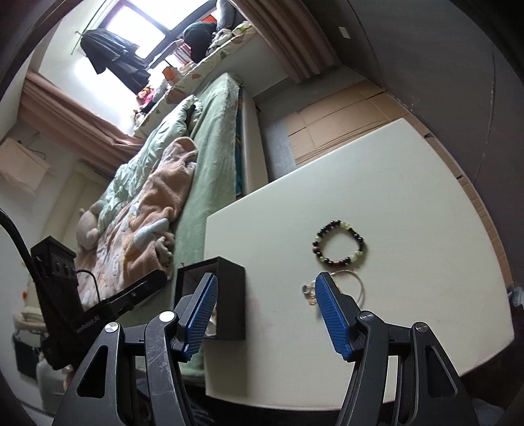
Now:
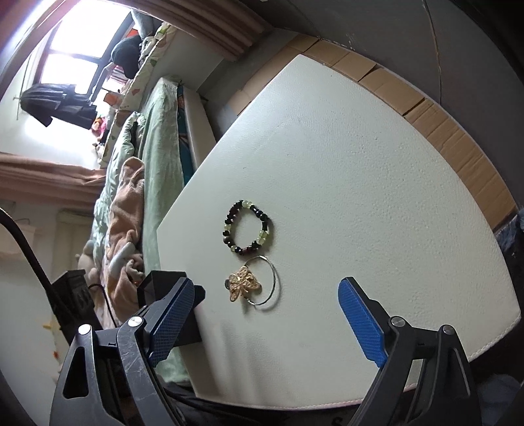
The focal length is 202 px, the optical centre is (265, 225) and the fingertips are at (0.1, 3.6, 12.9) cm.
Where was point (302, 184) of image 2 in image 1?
[396, 224]
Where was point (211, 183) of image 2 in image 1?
[301, 195]
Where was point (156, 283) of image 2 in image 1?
[220, 271]
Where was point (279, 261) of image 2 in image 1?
[368, 278]
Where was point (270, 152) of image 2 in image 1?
[370, 189]
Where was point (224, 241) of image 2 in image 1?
[313, 250]
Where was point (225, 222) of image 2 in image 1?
[317, 234]
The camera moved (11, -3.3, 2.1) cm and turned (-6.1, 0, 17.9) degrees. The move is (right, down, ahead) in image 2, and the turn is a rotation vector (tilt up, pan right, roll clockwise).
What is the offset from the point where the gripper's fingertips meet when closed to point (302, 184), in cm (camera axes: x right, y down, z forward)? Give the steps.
Match in image 1: (396, 224)
Lens distortion: too large to triangulate
Depth by eye ≈ 17.6 cm
Right of the camera = (x - centre x) * depth / focal length = (302 - 265) * 17.6 / 202 = 3.2 cm
Down from the camera = (y - centre y) * depth / focal length = (184 - 225) * 17.6 / 202 = -3.6 cm
From the fingertips = (right, down, depth) - fingertips = (3.2, -3.6, 17.6) - (0.1, 3.6, 12.9) = (3.1, -7.2, 4.7) cm
Between the fingers? no
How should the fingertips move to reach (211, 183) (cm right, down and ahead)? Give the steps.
Match in image 1: (301, 195)
Lens distortion: small
Corrected for the turn = (301, 195) rotated by (6.1, 0, -17.9) degrees = (287, 163)
Parallax in x = 287 - 211 = 76 px
Pixels from centre = 287 - 265 = 22 px
Depth = (focal length * move right - pixels from centre * move ahead) / parallax = (202 * 11 - 22 * 2.1) / 76 = (2222 - 46.2) / 76 = 2175.8 / 76 = 28.6 cm
Right of the camera ≈ -7.9 cm
Down from the camera ≈ -6.3 cm
From the fingertips = (right, down, depth) - fingertips = (-7.9, -6.3, 28.6) - (0.1, 3.6, 12.9) = (-8.0, -9.9, 15.7) cm
Between the fingers? no
